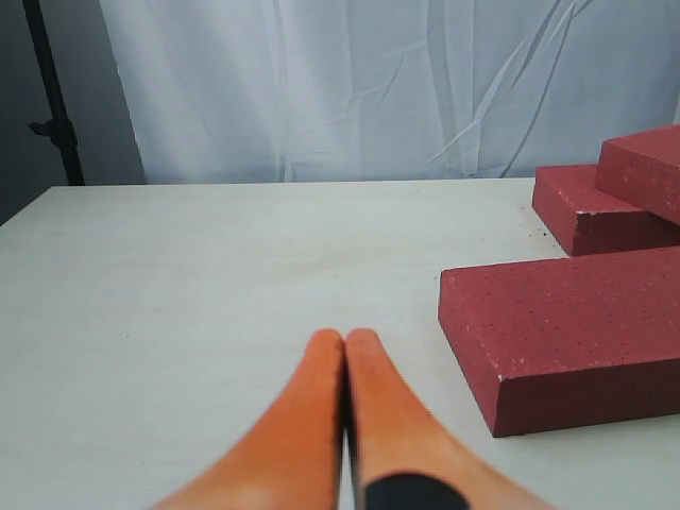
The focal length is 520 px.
Input: So which is further, the black pole at (52, 94) or point (655, 398)? Use a full sentence.
Output: Looking at the black pole at (52, 94) and point (655, 398), the one further back is the black pole at (52, 94).
Input: So which is further, point (85, 234) or point (122, 132)? Use a full sentence.
Output: Looking at point (85, 234) and point (122, 132), the one further back is point (122, 132).
Input: How far is point (126, 115) from me, looking through this camera? Use a full sentence.
Output: Point (126, 115) is at a depth of 72.9 centimeters.
Input: How far into the scene is point (155, 205), counting from the camera? Use a full sentence.
Output: The distance between the lens and point (155, 205) is 64.9 centimeters.
Input: how about point (527, 182), is it farther than 160 centimeters from the camera
Output: No.
Input: Find the distance between point (155, 205) and the black pole at (52, 94). Use a full sentence.
Output: Point (155, 205) and the black pole at (52, 94) are 21.7 centimeters apart.
Input: I need to know if point (170, 46) is closer than 97 centimeters to the camera.
Output: Yes.
